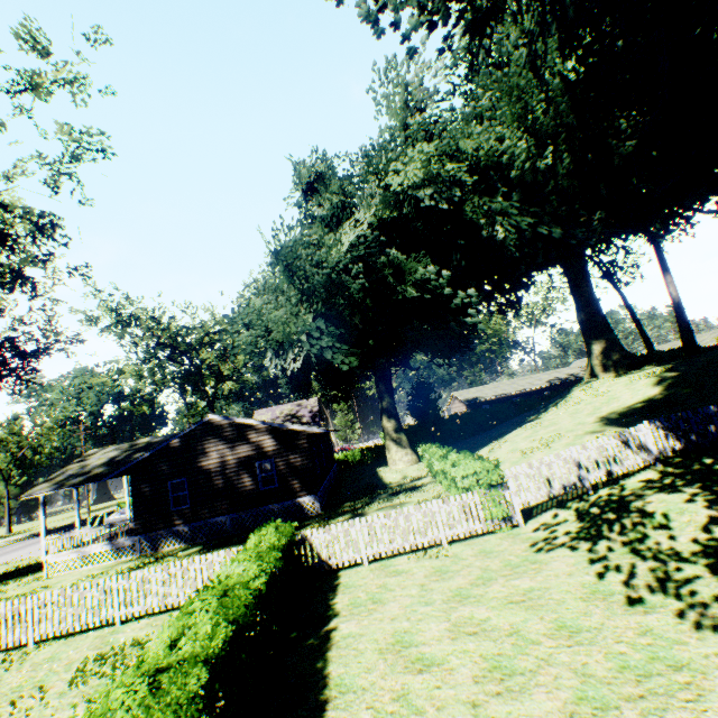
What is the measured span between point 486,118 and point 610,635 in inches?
872

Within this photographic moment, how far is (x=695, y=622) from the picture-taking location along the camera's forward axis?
5.68 m

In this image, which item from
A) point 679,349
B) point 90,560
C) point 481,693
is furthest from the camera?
point 679,349

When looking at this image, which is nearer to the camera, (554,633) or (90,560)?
(554,633)

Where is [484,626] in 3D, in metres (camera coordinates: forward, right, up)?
(6.76, 2.36, -5.04)

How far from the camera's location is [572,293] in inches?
1104

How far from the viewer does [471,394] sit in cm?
5797

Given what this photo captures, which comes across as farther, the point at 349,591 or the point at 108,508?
the point at 108,508

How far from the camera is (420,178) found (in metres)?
20.8

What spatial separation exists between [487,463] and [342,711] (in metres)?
8.18

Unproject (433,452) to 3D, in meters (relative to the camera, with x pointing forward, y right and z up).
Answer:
(20.30, 4.22, -5.30)

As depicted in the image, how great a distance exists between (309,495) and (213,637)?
621 inches

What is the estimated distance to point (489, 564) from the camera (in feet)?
30.3

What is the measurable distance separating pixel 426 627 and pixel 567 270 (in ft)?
93.6

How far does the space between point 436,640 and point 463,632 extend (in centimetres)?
53

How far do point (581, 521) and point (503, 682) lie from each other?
685 centimetres

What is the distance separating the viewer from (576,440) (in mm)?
16859

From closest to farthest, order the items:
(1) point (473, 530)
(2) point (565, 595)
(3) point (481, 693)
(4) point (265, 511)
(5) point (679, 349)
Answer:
1. (3) point (481, 693)
2. (2) point (565, 595)
3. (1) point (473, 530)
4. (4) point (265, 511)
5. (5) point (679, 349)

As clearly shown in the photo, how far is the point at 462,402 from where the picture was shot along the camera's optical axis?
2282 inches

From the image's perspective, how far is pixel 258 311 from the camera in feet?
91.1

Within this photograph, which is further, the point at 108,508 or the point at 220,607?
the point at 108,508

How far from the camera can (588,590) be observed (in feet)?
23.5

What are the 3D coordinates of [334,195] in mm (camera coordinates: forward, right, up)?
(24281, -1631, 11040)
